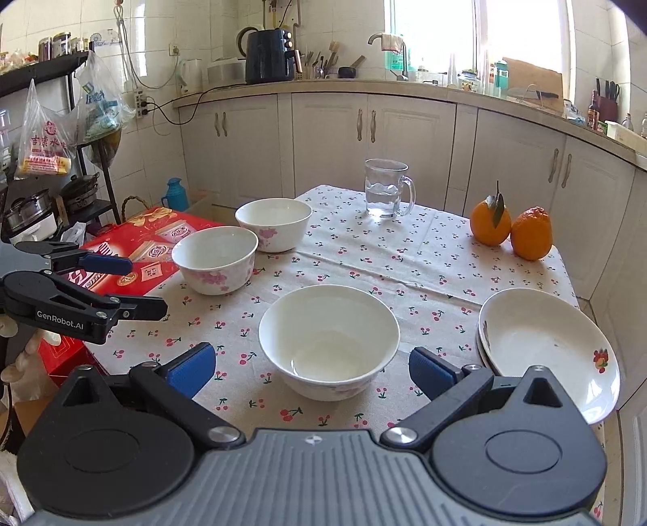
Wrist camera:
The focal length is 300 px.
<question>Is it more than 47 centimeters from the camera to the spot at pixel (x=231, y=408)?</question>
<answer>no</answer>
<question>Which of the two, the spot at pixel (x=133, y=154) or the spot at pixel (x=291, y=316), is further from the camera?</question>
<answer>Farther: the spot at pixel (x=133, y=154)</answer>
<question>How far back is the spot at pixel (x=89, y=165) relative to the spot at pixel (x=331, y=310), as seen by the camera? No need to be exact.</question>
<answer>It's 89 centimeters farther away.</answer>
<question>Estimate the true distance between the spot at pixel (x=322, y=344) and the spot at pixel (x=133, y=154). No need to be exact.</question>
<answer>They're about 172 centimeters apart.</answer>
